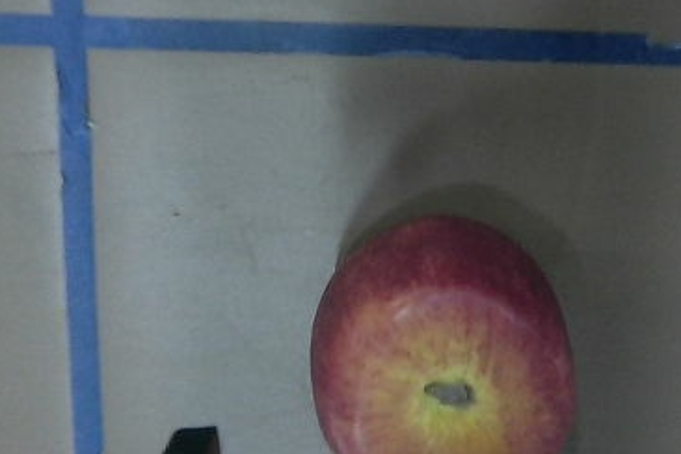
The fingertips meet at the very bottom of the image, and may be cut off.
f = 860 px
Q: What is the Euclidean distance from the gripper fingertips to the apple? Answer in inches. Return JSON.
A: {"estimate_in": 2.4}
